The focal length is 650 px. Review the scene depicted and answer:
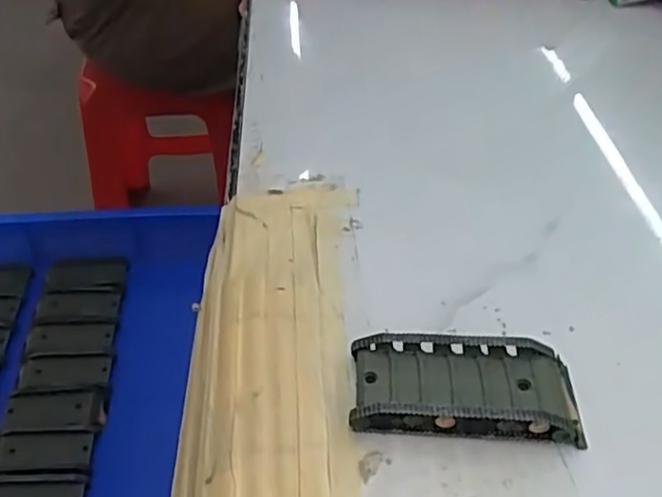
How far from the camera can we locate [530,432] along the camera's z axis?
0.28 m

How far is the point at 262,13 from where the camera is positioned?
1.884 feet

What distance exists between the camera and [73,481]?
559mm

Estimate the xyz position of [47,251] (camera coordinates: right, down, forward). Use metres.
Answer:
(-0.334, 0.003, 0.741)

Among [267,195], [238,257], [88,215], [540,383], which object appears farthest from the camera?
[88,215]

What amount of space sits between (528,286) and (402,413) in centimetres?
11.7

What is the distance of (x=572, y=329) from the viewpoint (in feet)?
1.09

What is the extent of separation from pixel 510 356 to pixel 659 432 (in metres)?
0.07

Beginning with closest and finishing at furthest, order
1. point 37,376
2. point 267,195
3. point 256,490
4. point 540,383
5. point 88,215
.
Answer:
1. point 256,490
2. point 540,383
3. point 267,195
4. point 37,376
5. point 88,215

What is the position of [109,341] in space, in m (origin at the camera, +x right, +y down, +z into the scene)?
(-0.236, 0.099, 0.675)

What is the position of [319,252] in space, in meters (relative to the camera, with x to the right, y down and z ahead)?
(-0.007, 0.003, 0.365)

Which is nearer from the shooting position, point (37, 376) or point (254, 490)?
point (254, 490)

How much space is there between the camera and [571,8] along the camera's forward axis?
0.64 m

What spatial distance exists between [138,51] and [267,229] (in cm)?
65.9

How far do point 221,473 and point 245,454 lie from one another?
13mm

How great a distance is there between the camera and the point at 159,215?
73.5cm

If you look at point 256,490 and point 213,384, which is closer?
point 256,490

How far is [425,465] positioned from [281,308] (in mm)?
102

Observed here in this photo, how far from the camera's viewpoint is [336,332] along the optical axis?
12.77 inches

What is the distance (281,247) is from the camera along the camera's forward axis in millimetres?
366

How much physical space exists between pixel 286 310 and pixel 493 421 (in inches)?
4.34

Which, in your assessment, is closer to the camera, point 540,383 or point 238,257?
point 540,383

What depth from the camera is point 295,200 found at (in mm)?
398
